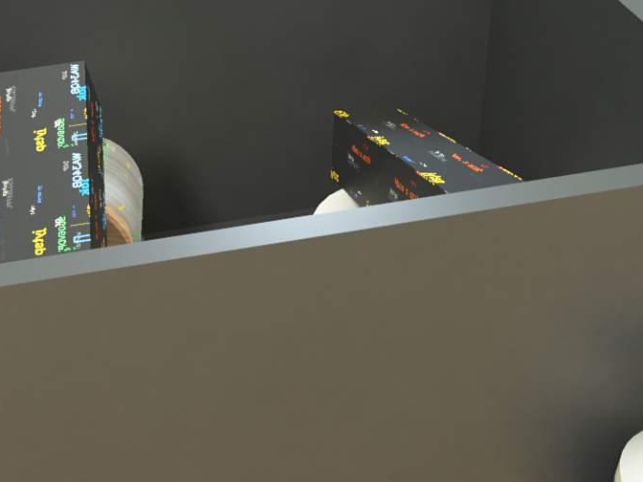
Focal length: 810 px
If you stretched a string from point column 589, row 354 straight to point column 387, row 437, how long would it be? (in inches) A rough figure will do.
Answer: 4 inches.
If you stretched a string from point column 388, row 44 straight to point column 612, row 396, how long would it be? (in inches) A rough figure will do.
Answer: 11 inches.
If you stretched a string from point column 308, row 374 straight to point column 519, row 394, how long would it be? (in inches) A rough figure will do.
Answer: 4 inches.
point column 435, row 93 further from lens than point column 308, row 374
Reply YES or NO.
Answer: YES.
